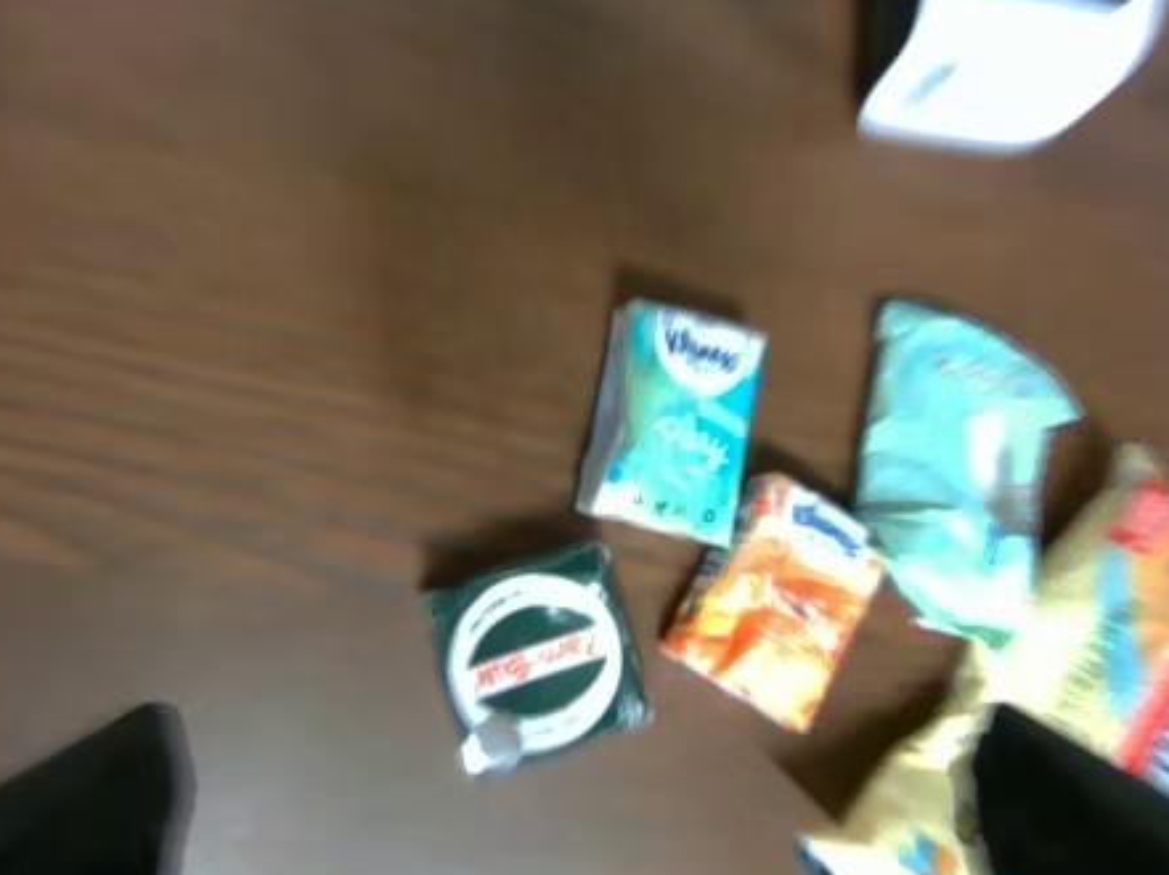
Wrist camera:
<question>Assuming the axes x right, y down, z forward, what is the location of the blue tissue pack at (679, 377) in cm relative to the camera?</question>
<answer>(3.7, -2.4, 28.7)</answer>
